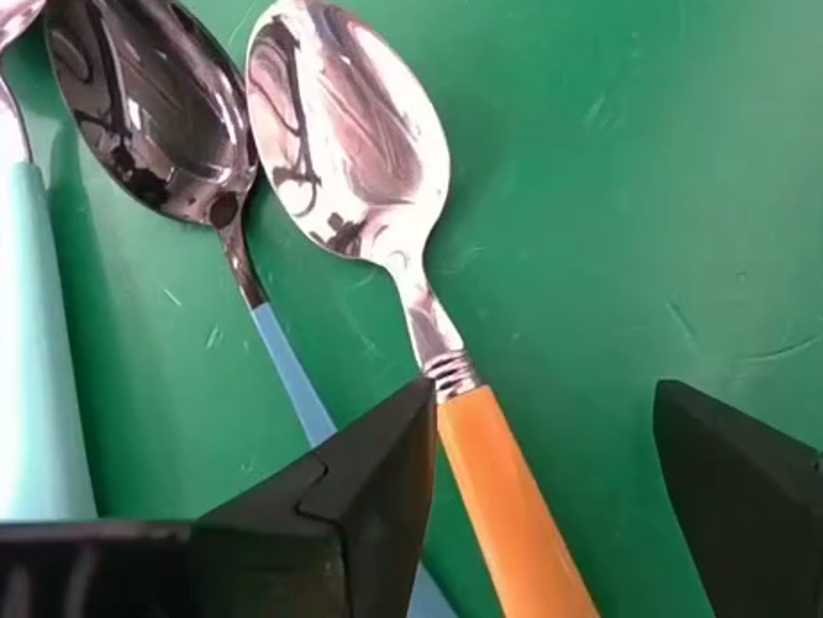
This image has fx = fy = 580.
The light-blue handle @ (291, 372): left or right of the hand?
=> left
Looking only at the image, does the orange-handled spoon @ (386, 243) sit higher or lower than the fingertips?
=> higher
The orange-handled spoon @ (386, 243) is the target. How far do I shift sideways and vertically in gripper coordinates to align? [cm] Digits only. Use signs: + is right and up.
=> -3.4, 2.4
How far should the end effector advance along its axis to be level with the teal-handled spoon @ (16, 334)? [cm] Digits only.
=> 2.8
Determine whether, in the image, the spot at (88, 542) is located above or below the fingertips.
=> below
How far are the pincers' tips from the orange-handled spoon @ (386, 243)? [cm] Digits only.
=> 5.0
